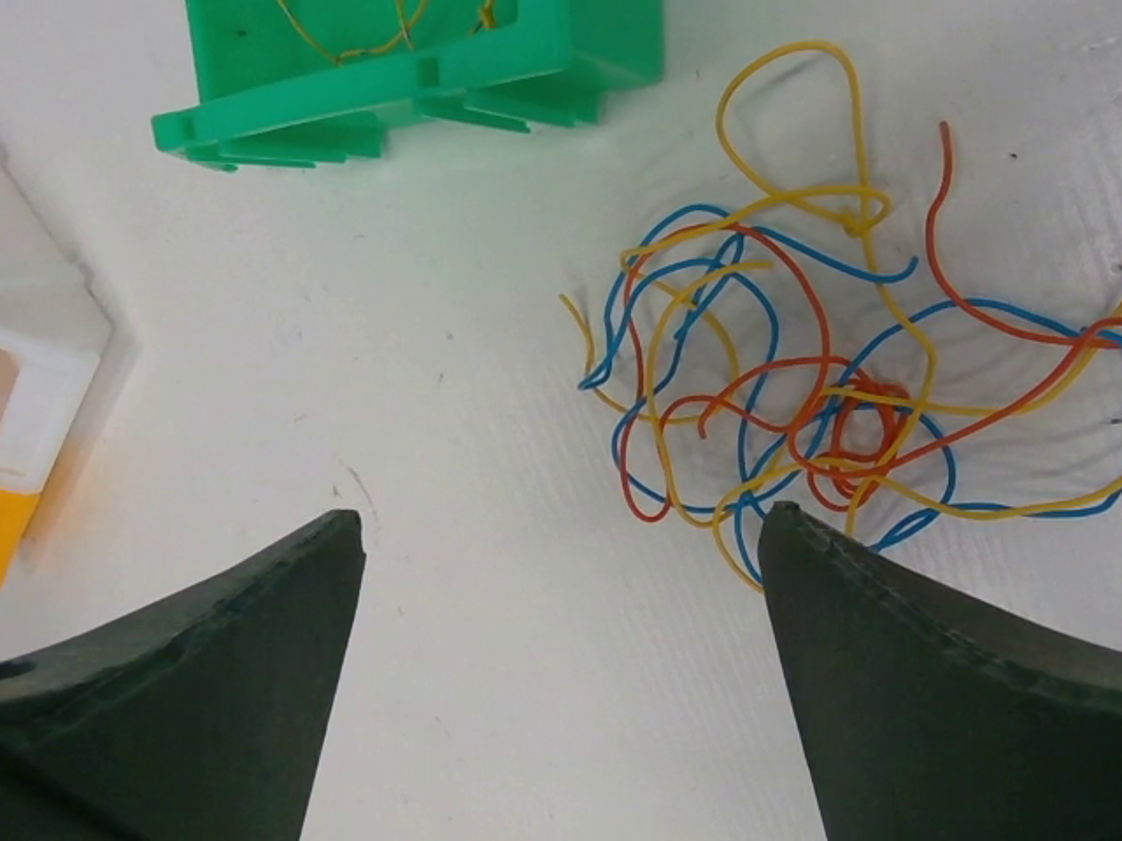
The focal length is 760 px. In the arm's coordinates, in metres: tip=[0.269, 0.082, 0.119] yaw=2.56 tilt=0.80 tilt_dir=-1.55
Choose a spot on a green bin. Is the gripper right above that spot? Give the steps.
Green bin: at (593, 46)
Spot straight below the gripper: (736, 411)
Gap right in the image ≈ -0.019 m
Gap up in the image ≈ 0.096 m
Image right, in the arm's axes = (cos(yaw), sin(yaw)) = (cos(2.56), sin(2.56)) = (-0.836, 0.549)
Image up, in the arm's axes = (-sin(yaw), cos(yaw)) = (-0.549, -0.836)
Move = gap right × image right + gap up × image up = -0.019 × (-0.836, 0.549) + 0.096 × (-0.549, -0.836) = (-0.037, -0.091) m
New position = tip + move = (0.269, 0.082) + (-0.037, -0.091) = (0.232, -0.009) m
Length of the move = √((-0.037)² + (-0.091)²) = 0.098 m
Lined up (within 0.02 m)? 0.098 ≥ 0.02, so no
